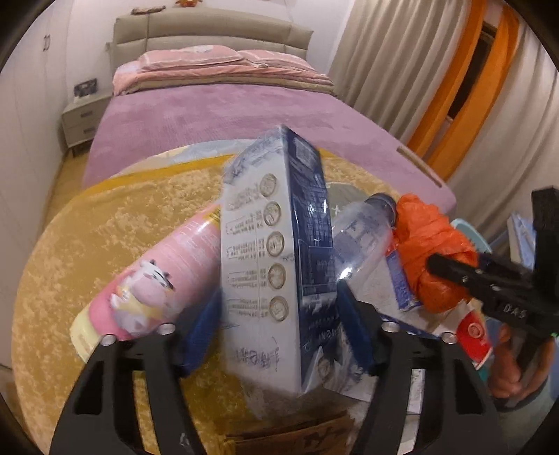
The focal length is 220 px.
- which is nearer, point (x=422, y=177) or point (x=412, y=297)
Return JSON.
- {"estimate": "point (x=412, y=297)"}
- What's the z-distance of point (x=342, y=372) from the camera? Give it in inches. Return JSON.
- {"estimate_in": 3.9}
- Could you estimate how far point (x=438, y=282) is from the camera? Give it in inches. Return JSON.
- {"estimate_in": 5.8}
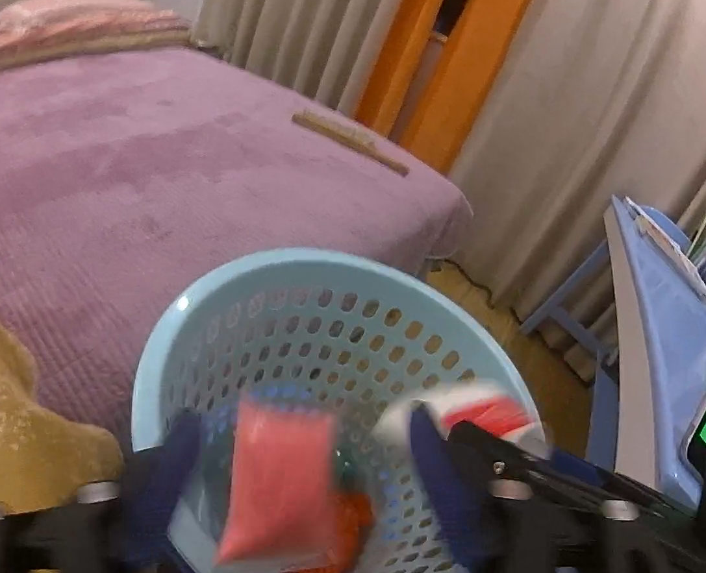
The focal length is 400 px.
- which is nearer, point (x=154, y=526) or point (x=440, y=285)
Return JSON.
- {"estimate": "point (x=154, y=526)"}
- What's the z-distance of point (x=331, y=314) from the camera? Give it in inches. Return JSON.
- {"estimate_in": 13.0}
- Could you estimate how far point (x=278, y=82) is from the camera? Give it in inches. Return JSON.
- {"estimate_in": 75.1}
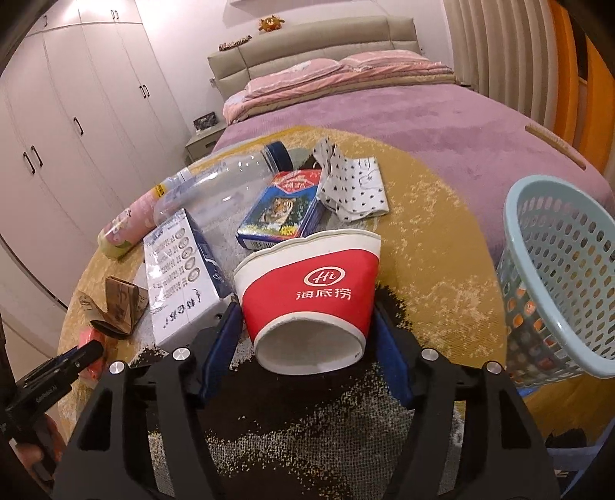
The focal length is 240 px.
- which is nearer, point (x=216, y=363) or point (x=143, y=349)
Return JSON.
- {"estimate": "point (x=216, y=363)"}
- What's the z-distance of point (x=211, y=377) from the camera? Give it in inches. Return JSON.
- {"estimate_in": 2.9}
- Could you estimate how far point (x=361, y=92) is from the camera? Give it in inches. Return JSON.
- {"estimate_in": 47.6}
